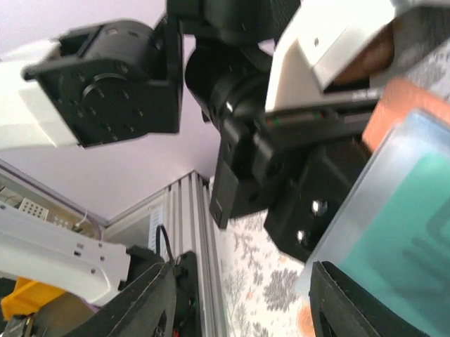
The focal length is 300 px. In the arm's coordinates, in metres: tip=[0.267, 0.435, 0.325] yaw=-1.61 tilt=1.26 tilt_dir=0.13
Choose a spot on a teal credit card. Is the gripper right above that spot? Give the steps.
Teal credit card: at (443, 255)
Going straight down, the gripper lands: below the image
Error right in the image ≈ 0.057 m
Error up in the image ≈ 0.004 m
Image right, in the arm's axes = (cos(yaw), sin(yaw)) = (cos(-1.61), sin(-1.61)) = (-0.039, -0.999)
Image up, in the arm's axes = (-sin(yaw), cos(yaw)) = (0.999, -0.039)
Move = error right × image right + error up × image up = 0.057 × (-0.039, -0.999) + 0.004 × (0.999, -0.039) = (0.002, -0.057) m
Goal = tip + move = (0.267, 0.435) + (0.002, -0.057) = (0.269, 0.378) m
Length of the move = √(0.002² + (-0.057)²) = 0.057 m
Lined up (within 0.02 m)? 0.057 ≥ 0.02, so no
